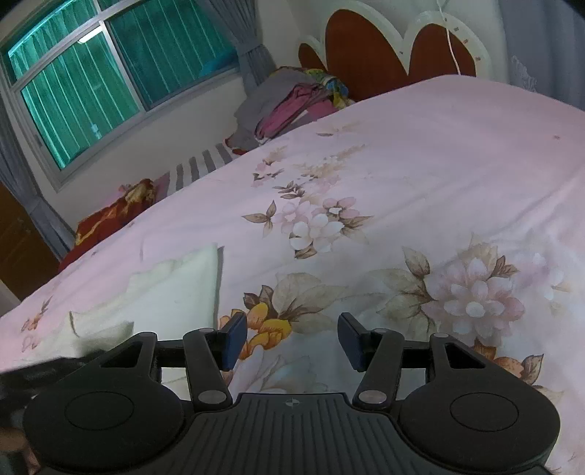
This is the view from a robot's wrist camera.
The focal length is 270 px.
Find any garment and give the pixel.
[176, 292]
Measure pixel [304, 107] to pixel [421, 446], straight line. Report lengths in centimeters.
132.9
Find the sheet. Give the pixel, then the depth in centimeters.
[438, 164], 29.3 cm
